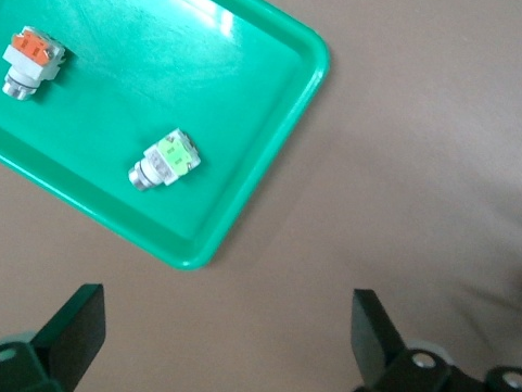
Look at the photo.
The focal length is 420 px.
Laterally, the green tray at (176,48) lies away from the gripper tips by six centimetres left.
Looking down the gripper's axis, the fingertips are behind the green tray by twenty-three centimetres.
